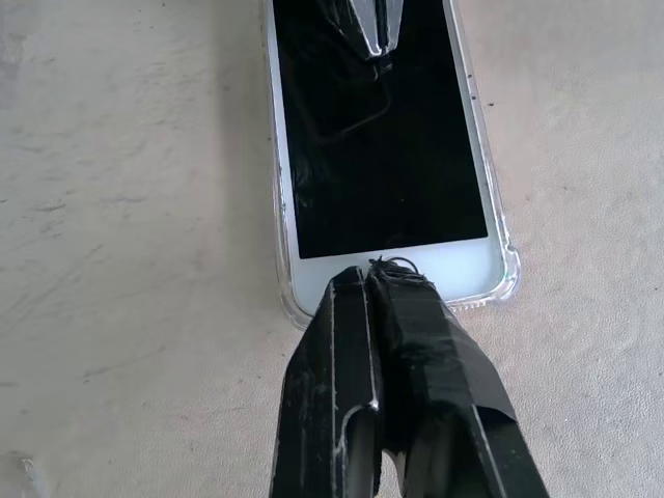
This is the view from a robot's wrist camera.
Input: is pixel (218, 29) more distant from the lens than pixel (347, 241)
Output: Yes
Input: What is the depth value of pixel (154, 441)?
Output: 10.0 cm
Input: Calculate the distance from pixel (154, 441) to pixel (646, 272).
Output: 13.1 cm
Input: Tell me the distance from the viewpoint to pixel (272, 64).
Output: 11.0 cm
